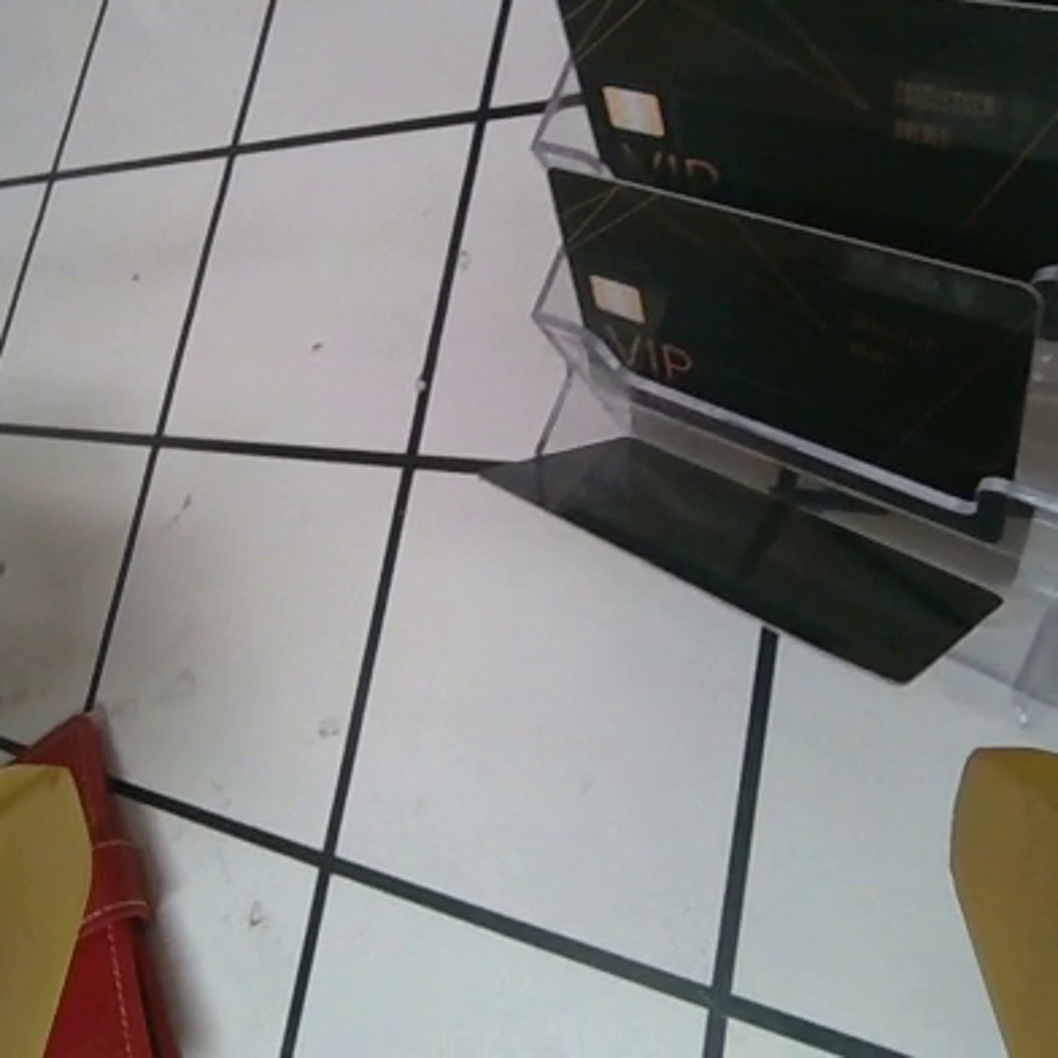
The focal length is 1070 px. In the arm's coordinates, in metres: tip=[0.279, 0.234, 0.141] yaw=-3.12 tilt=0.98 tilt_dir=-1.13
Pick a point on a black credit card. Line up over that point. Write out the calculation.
Black credit card: pixel (889, 357)
Where the gripper would land: (878, 835)
Error right in the picture ≈ 0.025 m
Error up in the picture ≈ 0.067 m
Picture right, in the arm's axes = (cos(yaw), sin(yaw)) = (cos(-3.12), sin(-3.12)) = (-1.000, -0.022)
Picture up, in the arm's axes = (-sin(yaw), cos(yaw)) = (0.022, -1.000)
Move = error right × picture right + error up × picture up = 0.025 × (-1.000, -0.022) + 0.067 × (0.022, -1.000) = (-0.024, -0.068) m
Goal = tip + move = (0.279, 0.234) + (-0.024, -0.068) = (0.255, 0.166) m
Distance to move = √((-0.024)² + (-0.068)²) = 0.072 m
Lined up before the move (within 0.02 m)? 0.072 ≥ 0.02, so no
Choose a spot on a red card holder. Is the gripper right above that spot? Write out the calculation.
Red card holder: pixel (109, 1016)
Where the gripper would land: (878, 835)
Error right in the picture ≈ -0.191 m
Error up in the picture ≈ -0.038 m
Picture right, in the arm's axes = (cos(yaw), sin(yaw)) = (cos(-3.12), sin(-3.12)) = (-1.000, -0.022)
Picture up, in the arm's axes = (-sin(yaw), cos(yaw)) = (0.022, -1.000)
Move = error right × picture right + error up × picture up = -0.191 × (-1.000, -0.022) + (-0.038) × (0.022, -1.000) = (0.190, 0.042) m
Goal = tip + move = (0.279, 0.234) + (0.190, 0.042) = (0.469, 0.276) m
Distance to move = √(0.190² + 0.042²) = 0.195 m
Lined up (within 0.02 m)? 0.195 ≥ 0.02, so no
